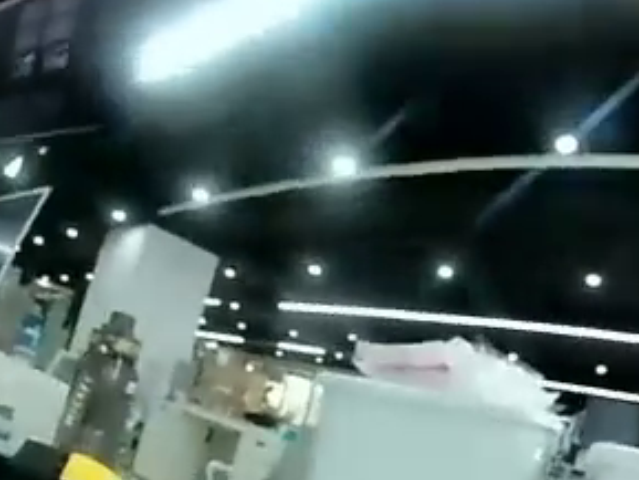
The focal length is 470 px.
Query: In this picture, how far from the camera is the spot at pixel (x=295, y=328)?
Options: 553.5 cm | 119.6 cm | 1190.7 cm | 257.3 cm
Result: 553.5 cm
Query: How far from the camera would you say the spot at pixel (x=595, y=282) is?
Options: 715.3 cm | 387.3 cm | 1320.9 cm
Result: 387.3 cm
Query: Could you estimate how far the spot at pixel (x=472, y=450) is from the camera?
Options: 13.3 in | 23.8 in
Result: 23.8 in
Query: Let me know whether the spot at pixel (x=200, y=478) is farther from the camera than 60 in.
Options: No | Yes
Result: Yes
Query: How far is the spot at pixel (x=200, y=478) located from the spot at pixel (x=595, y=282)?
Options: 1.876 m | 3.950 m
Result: 3.950 m
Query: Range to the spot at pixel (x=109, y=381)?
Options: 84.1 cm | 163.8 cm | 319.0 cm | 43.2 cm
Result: 43.2 cm
